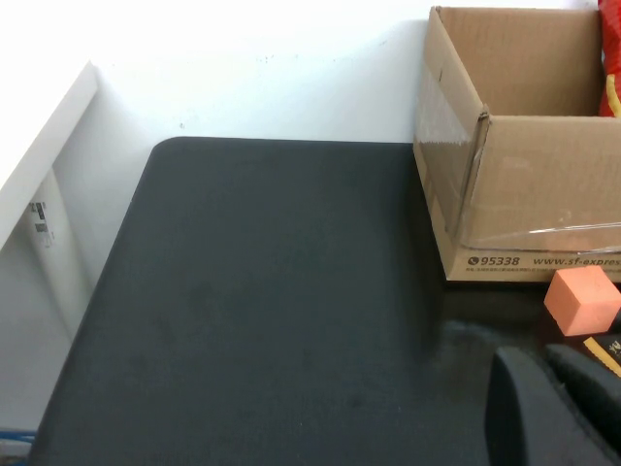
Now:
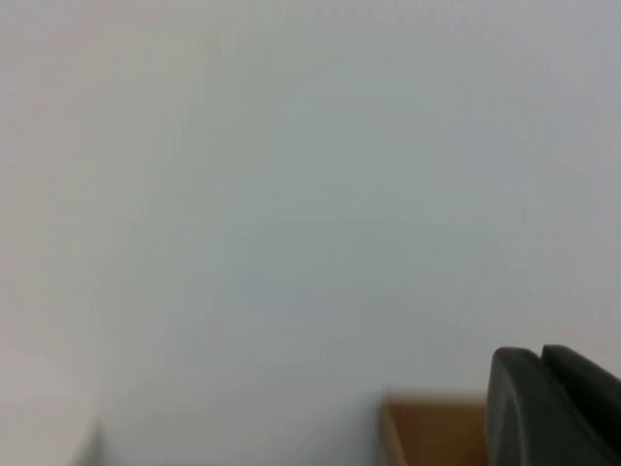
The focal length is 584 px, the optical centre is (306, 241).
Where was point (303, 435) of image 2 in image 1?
[338, 64]
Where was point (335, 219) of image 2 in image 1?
out of view
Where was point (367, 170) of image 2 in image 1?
out of view
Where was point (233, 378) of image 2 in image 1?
out of view
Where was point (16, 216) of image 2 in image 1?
out of view
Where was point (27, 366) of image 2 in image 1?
out of view
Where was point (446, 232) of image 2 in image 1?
out of view
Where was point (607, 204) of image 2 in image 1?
out of view
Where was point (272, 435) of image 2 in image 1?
[301, 65]
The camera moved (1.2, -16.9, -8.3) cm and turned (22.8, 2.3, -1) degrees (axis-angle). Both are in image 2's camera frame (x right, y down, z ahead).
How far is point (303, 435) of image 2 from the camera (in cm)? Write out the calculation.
Same point in image 1: (338, 64)
Lens distortion: small
Without the rotation = (338, 64) rotated by (-22.8, -2.3, 1) degrees = (314, 302)
Parallax in y = 302 − 435 = -133 px
Pixels from centre = 302 − 241 = 61 px
Depth = (focal length × move down − pixels from centre × move ahead) / parallax = (584 × (-16.9) − 61 × (-8.3)) / (-133) = (-9869.6 − (-506.3)) / (-133) = -9363.3 / (-133) = 70.4 cm
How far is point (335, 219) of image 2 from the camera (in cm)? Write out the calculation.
Same point in image 1: out of view, so can't triangulate
Depth ≈ 62.3 cm
